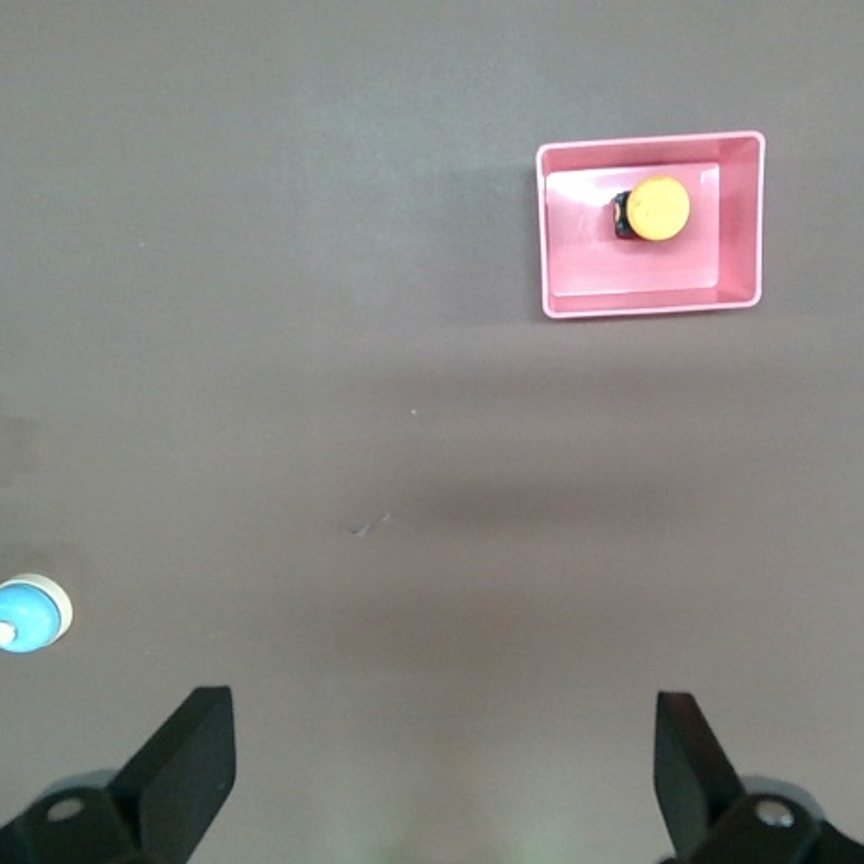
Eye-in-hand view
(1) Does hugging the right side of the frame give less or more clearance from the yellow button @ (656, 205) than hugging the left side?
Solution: less
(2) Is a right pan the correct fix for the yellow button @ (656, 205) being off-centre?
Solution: yes
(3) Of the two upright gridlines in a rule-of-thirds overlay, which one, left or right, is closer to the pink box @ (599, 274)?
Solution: right
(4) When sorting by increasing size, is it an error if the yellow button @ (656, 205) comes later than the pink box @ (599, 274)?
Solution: yes
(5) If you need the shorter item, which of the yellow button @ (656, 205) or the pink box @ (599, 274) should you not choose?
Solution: the pink box
